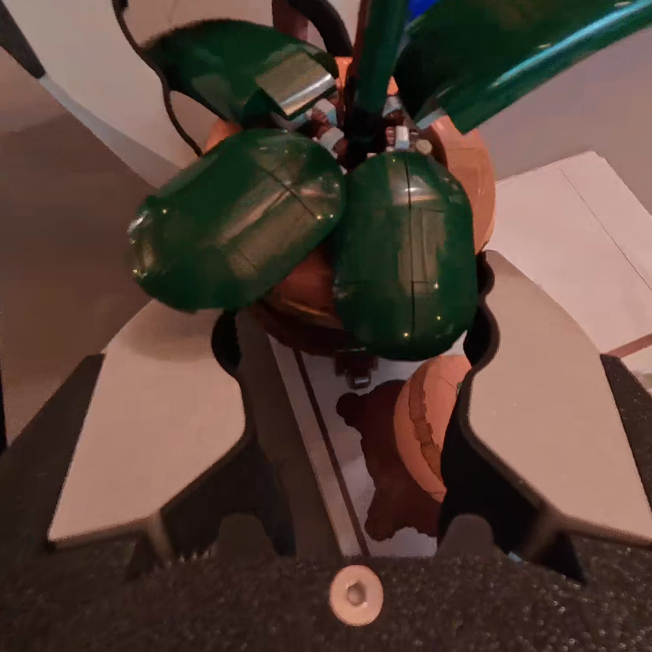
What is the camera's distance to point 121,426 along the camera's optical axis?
7.7cm

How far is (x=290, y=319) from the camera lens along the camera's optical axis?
11.7cm

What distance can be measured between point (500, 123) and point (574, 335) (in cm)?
16.6

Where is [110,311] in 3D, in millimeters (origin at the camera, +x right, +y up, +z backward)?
(-85, 7, -184)

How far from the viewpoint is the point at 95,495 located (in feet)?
0.223

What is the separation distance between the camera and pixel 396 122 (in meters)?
0.100

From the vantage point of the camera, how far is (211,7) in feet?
0.841

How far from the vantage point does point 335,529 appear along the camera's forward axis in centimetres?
14.8

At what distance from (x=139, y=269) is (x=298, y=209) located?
3.1 centimetres

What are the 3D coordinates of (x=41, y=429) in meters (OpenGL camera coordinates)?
(-0.046, -0.016, -0.078)

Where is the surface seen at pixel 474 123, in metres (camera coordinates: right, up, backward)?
(0.033, 0.046, -0.092)

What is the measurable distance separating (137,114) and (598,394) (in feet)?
0.412

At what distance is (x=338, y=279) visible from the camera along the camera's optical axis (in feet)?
0.303

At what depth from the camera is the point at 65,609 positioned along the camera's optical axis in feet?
0.187

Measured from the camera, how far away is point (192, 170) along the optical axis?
0.088m
